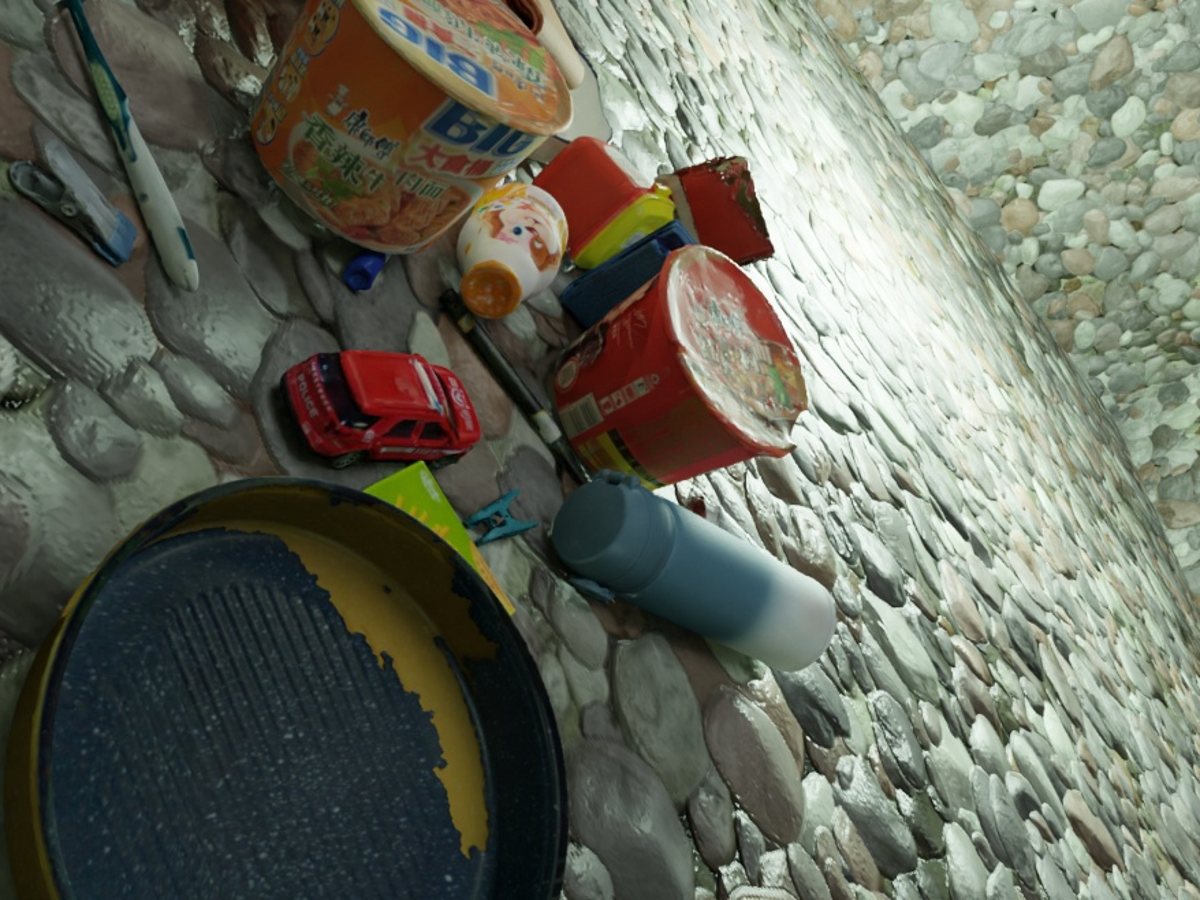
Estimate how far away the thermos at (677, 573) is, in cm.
74.0
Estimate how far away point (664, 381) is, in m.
0.720
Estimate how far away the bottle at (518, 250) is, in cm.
75.3
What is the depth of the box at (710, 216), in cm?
101.7
